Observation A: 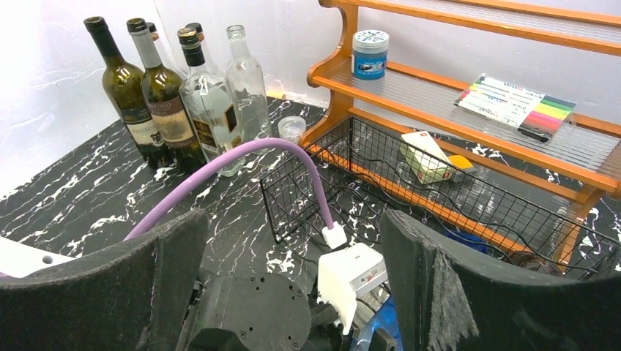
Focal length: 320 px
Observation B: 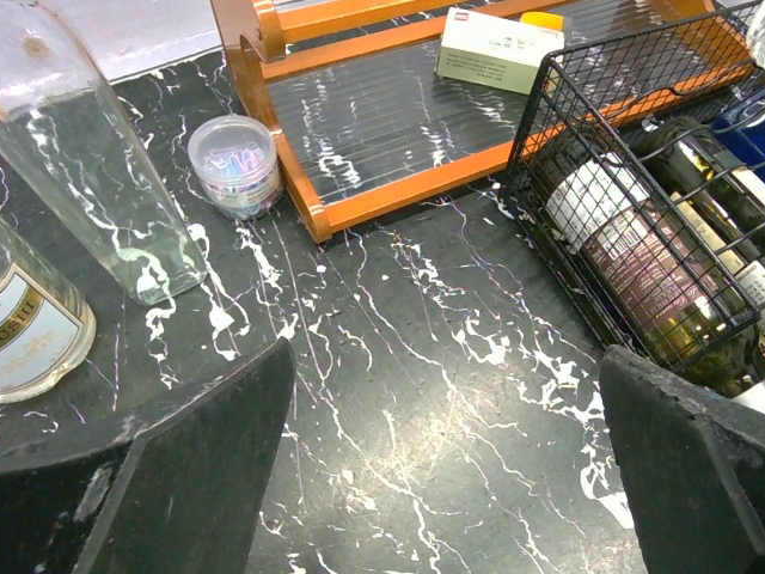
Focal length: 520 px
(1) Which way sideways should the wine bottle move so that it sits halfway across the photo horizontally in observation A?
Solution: Right
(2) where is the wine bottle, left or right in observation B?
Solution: Right
